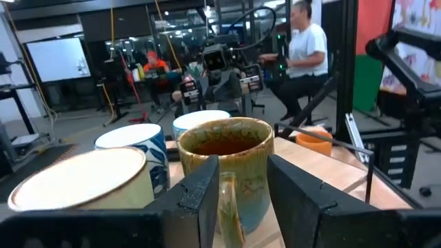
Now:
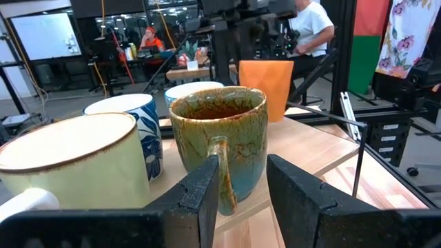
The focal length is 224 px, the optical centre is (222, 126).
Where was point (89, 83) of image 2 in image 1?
[97, 103]
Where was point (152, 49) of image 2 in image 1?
[158, 70]
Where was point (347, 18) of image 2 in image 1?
[349, 42]
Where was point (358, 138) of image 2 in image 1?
[366, 160]
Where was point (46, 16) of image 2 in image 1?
[59, 41]
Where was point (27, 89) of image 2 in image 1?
[38, 109]
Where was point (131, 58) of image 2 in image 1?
[138, 78]
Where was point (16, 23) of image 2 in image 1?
[31, 47]
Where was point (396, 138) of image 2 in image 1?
[405, 159]
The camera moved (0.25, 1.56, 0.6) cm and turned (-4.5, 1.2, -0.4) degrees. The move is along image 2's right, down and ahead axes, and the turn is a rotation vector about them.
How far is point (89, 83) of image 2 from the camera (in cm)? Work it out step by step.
Match in image 1: (97, 103)
Lens distortion: small
Corrected for the turn = (97, 103) rotated by (4.5, -1.2, 0.4) degrees = (90, 84)
Shift in x = 90 − 89 = 1 px, too small to triangulate
Depth ≈ 415.7 cm
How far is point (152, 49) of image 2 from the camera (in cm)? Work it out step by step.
Match in image 1: (158, 70)
Lens distortion: small
Corrected for the turn = (158, 70) rotated by (4.5, -1.2, 0.4) degrees = (152, 50)
Shift in y = 50 − 49 = 1 px, too small to triangulate
Depth ≈ 370.2 cm
